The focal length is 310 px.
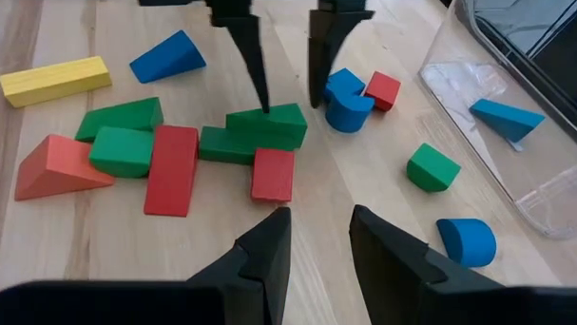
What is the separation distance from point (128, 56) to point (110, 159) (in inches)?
5.45

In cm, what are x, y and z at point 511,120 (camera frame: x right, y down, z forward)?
(23.1, -4.4, 31.2)

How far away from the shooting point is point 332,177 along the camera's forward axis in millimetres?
259

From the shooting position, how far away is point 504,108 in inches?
12.91

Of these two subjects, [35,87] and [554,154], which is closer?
[35,87]

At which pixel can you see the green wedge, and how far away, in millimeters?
(267, 124), 248 millimeters

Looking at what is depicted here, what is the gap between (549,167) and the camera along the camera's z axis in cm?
31.1

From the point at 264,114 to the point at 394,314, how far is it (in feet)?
0.647

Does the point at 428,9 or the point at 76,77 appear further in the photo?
the point at 428,9

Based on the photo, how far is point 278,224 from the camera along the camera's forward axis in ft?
0.286

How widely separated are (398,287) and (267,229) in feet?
0.116

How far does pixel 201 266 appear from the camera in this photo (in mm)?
202

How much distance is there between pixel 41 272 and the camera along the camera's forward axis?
0.607ft

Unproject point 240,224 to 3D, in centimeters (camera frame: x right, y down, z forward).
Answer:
(-3.4, 4.5, 22.3)

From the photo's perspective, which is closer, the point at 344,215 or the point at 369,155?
the point at 344,215

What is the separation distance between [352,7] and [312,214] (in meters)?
0.149

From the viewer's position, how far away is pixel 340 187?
0.837 ft

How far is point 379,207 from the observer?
0.822 ft
